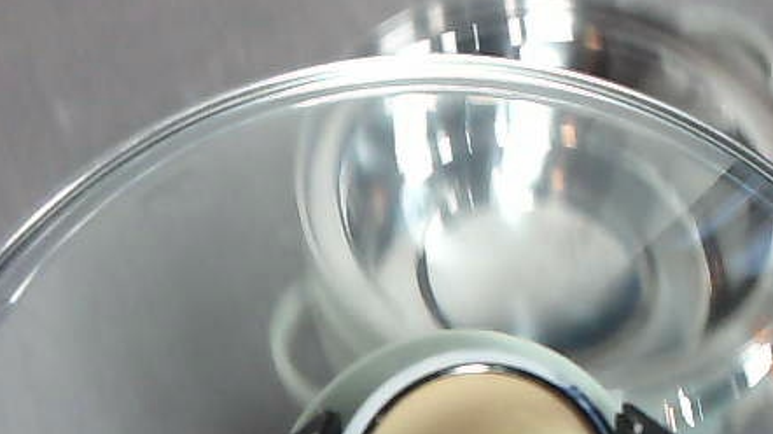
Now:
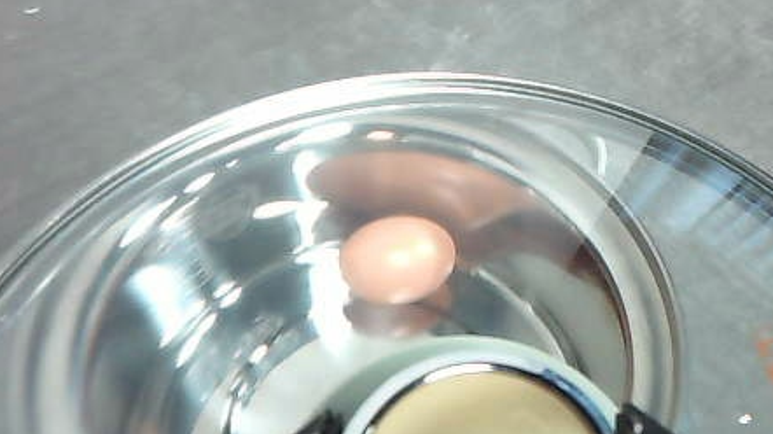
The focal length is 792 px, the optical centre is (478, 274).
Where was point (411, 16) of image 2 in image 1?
out of view
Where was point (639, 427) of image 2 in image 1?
on the gripper
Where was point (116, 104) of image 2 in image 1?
out of view
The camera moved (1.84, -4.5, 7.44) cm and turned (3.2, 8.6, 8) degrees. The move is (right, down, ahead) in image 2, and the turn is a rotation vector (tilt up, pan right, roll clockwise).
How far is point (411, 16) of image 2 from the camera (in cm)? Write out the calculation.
Match in image 1: out of view, so can't triangulate
Depth by eye ≈ 59.7 cm
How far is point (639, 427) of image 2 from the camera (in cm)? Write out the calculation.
Match in image 1: it moves with the camera, so can't triangulate
Depth by eye ≈ 11.9 cm
